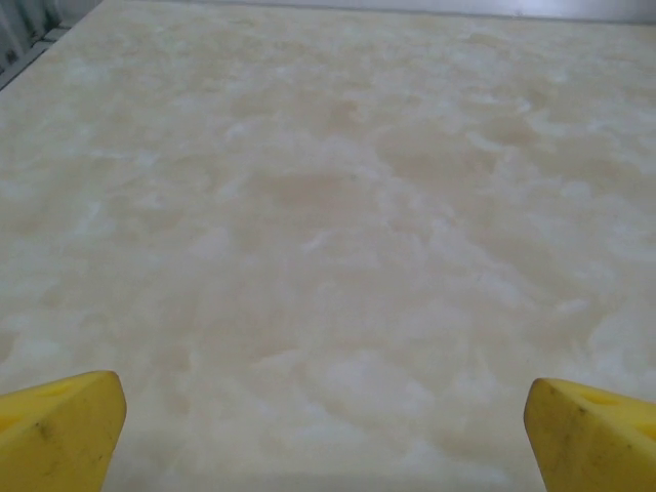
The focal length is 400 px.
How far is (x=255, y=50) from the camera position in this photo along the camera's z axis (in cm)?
33.1

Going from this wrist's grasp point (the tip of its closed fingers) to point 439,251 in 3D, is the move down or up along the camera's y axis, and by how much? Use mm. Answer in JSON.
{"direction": "up", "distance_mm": 33}

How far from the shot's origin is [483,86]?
0.302m

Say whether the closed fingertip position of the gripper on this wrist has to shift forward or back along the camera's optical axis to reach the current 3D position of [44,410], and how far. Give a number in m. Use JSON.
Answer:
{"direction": "back", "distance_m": 0.021}

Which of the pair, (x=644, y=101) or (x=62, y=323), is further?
(x=644, y=101)

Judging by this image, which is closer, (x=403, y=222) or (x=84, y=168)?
(x=403, y=222)

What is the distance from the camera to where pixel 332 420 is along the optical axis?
0.142m

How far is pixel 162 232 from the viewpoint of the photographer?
19.8 centimetres

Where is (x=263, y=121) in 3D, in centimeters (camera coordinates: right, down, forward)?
(-3.7, -8.4, 26.3)

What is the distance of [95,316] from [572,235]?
0.747 ft

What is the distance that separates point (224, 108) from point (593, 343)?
0.248m

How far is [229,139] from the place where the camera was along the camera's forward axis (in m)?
0.249

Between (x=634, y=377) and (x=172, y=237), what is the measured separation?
8.13 inches

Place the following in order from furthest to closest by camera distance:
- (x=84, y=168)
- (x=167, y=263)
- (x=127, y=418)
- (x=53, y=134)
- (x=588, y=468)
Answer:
(x=53, y=134), (x=84, y=168), (x=167, y=263), (x=127, y=418), (x=588, y=468)

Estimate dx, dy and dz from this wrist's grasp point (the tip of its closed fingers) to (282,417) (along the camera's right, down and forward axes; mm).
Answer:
(-15, 25, 48)

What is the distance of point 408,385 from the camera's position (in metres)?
0.151

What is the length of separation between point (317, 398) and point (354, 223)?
9.0 cm

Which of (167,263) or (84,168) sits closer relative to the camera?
(167,263)

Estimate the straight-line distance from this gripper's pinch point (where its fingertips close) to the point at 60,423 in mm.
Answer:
53

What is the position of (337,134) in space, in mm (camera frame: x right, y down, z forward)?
(10, -73, 255)

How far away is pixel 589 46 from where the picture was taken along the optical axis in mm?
355

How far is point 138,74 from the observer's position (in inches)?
11.88

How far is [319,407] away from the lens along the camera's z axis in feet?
0.475

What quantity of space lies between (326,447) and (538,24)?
433 mm

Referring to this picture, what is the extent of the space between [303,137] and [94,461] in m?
0.207

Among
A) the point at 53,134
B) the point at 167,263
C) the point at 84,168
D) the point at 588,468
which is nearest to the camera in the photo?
the point at 588,468

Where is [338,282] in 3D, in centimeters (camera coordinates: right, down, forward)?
(0.8, 1.5, 18.1)
